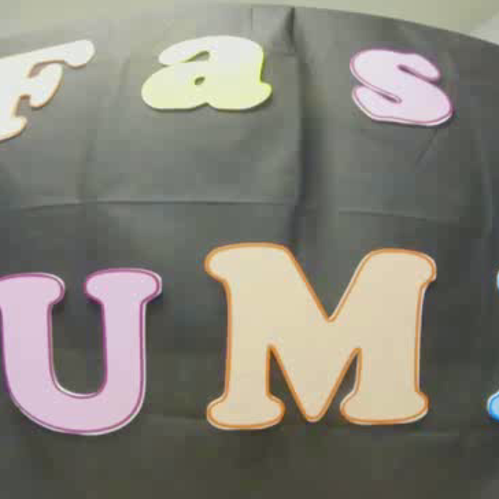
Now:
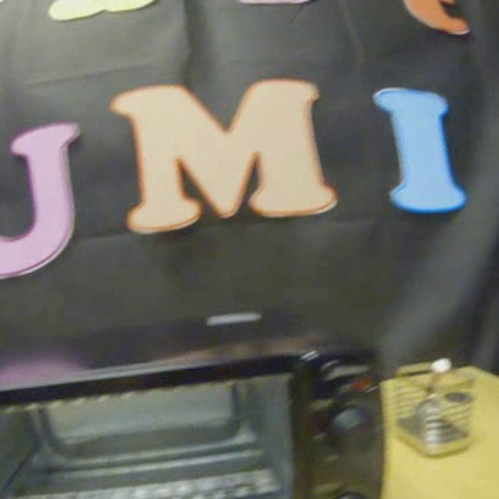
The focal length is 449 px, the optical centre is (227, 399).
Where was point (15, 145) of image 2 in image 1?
[89, 285]
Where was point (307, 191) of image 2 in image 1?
[401, 398]
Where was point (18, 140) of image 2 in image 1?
[93, 279]
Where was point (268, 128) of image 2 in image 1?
[375, 314]
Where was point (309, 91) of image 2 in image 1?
[428, 268]
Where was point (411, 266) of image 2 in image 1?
[485, 480]
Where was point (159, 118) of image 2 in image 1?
[256, 290]
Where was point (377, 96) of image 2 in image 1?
out of view
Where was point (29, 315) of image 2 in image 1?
[85, 479]
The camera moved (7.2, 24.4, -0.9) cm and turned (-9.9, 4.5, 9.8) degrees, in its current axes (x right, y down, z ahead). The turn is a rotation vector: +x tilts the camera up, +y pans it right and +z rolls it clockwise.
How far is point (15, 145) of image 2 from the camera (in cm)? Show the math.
Same point in image 1: (89, 285)
Lens distortion: too large to triangulate
Depth by eye ≈ 60.8 cm
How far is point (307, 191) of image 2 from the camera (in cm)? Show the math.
Same point in image 1: (401, 398)
Lens distortion: too large to triangulate
Depth by eye ≈ 69.6 cm
